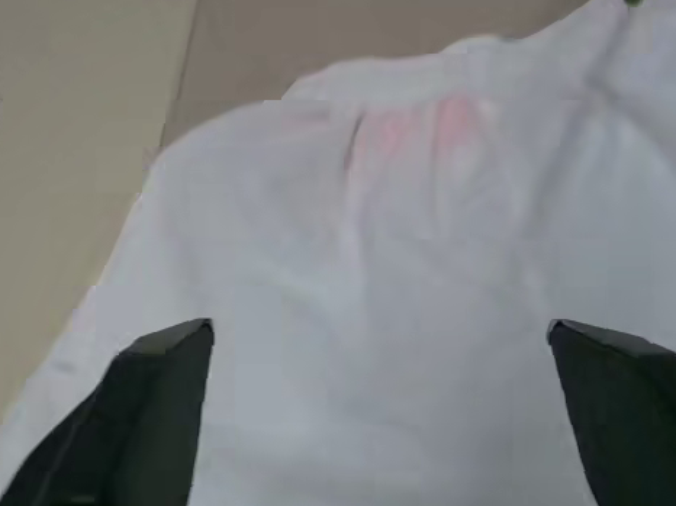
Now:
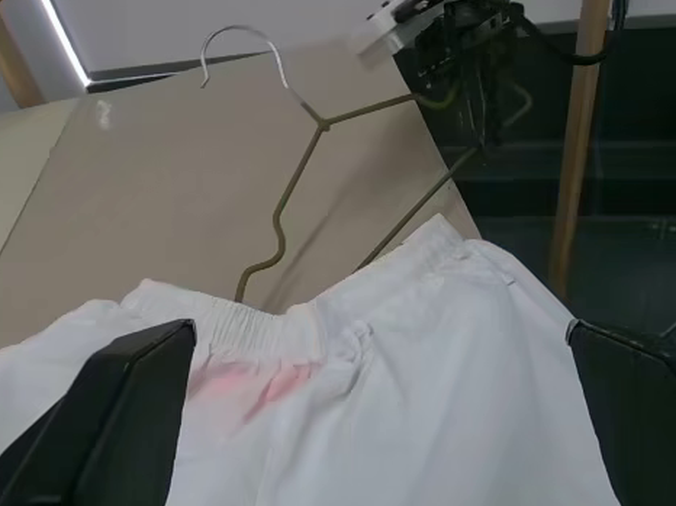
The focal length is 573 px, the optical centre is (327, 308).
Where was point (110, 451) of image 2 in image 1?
on the gripper
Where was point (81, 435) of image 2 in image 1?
on the gripper
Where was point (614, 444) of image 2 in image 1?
on the gripper
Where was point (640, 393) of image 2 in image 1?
on the gripper
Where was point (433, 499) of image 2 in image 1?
out of view
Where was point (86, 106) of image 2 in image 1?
out of view
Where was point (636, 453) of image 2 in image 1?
on the gripper
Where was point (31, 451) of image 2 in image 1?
on the gripper
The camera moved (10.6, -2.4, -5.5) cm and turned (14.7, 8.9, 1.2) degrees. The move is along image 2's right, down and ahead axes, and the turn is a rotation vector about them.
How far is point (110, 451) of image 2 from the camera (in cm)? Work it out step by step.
In image 1: it moves with the camera, so can't triangulate
Depth ≈ 6.7 cm
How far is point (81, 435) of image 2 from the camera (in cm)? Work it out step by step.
In image 1: it moves with the camera, so can't triangulate
Depth ≈ 6.6 cm
